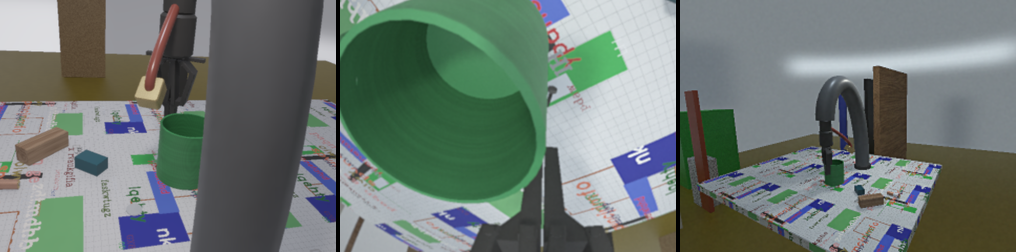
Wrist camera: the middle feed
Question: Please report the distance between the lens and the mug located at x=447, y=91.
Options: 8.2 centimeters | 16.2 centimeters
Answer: 16.2 centimeters

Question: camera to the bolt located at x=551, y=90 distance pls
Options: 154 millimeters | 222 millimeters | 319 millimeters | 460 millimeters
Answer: 154 millimeters

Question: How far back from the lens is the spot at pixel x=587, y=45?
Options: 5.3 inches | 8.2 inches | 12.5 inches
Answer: 5.3 inches

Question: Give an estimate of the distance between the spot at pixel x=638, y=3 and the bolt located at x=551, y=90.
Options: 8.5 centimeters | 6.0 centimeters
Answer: 8.5 centimeters

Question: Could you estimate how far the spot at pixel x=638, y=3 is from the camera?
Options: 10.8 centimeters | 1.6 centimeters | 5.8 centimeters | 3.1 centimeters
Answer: 10.8 centimeters

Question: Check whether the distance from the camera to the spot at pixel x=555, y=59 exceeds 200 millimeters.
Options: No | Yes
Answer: No

